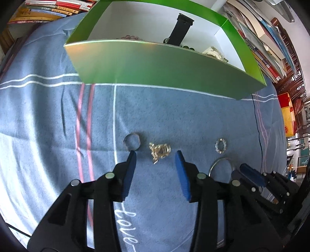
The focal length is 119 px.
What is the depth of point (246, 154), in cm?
17.4
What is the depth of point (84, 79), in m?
0.125
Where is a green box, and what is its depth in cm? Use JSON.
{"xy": [158, 63], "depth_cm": 11.0}
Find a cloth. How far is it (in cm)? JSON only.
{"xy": [174, 108], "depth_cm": 15.5}
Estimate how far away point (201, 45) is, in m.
0.203
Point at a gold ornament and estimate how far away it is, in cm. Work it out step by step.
Position in the image: (159, 150)
Edges: (150, 153), (170, 148)
Size in the image = sqrt((170 - 150)^2 + (153 - 148)^2) = 21 px
Actual size ≈ 2.5 cm
Depth = focal length * actual size / size in the image = 119 * 2.5 / 21 = 14.2 cm
